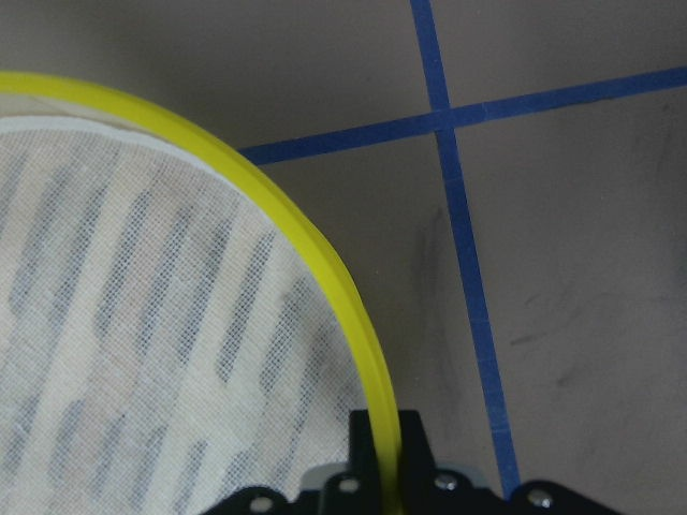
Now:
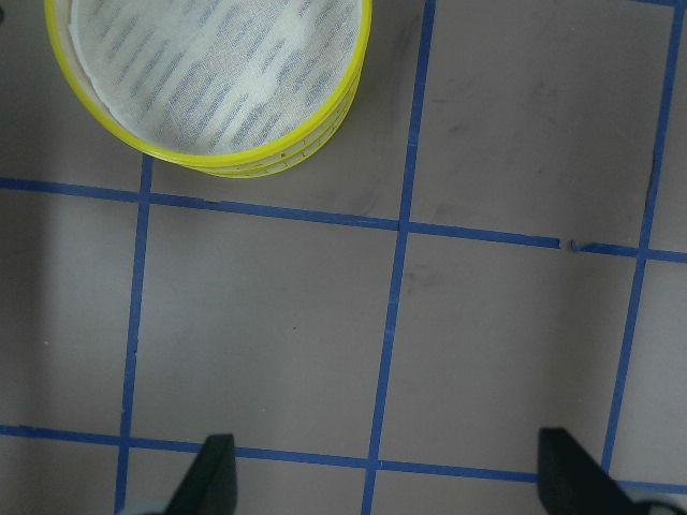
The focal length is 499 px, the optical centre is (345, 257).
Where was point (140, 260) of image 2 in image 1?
out of view
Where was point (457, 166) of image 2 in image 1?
[592, 441]
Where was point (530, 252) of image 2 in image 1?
out of view
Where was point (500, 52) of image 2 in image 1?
[601, 223]
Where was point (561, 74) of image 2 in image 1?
out of view
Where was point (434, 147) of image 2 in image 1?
[539, 421]
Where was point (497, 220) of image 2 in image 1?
out of view
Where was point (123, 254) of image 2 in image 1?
out of view
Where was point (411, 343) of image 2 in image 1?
out of view
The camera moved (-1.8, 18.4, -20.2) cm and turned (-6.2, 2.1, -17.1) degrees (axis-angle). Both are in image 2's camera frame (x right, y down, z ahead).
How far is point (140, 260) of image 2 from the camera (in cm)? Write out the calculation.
Same point in image 1: out of view, so can't triangulate
Depth ≈ 47.0 cm
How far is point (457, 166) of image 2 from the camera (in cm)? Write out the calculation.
Same point in image 1: (592, 441)
Lens distortion: small
Corrected for the turn = (592, 441) rotated by (6.2, -2.1, 17.1) degrees = (507, 438)
Shift in y = 438 - 166 = 272 px
Pixels from centre = 438 - 257 = 181 px
Depth = (focal length · move down - pixels from centre · move ahead) / shift = (499 · 18.4 - 181 · (-20.2)) / 272 = (9181.6 - (-3656.2)) / 272 = 12837.8 / 272 = 47.2 cm
